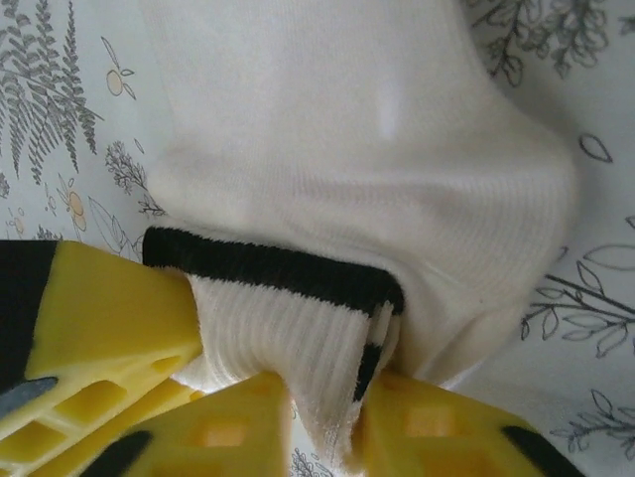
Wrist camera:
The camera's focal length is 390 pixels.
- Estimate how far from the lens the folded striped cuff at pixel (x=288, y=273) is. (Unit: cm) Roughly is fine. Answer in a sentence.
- The depth of the folded striped cuff at pixel (x=288, y=273) is 8 centimetres.
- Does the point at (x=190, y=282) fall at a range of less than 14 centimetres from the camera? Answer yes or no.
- Yes
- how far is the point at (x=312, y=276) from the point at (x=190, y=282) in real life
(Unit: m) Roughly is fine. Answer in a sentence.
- Taking depth into account, the point at (x=190, y=282) and the point at (x=312, y=276) are 0.03 metres apart.
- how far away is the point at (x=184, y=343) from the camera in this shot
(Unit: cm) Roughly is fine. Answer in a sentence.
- Looking through the camera, the point at (x=184, y=343) is about 9 centimetres away.
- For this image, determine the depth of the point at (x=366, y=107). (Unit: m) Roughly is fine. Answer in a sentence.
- The point at (x=366, y=107) is at a depth of 0.07 metres.
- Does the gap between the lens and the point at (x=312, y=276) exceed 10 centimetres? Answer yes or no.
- No
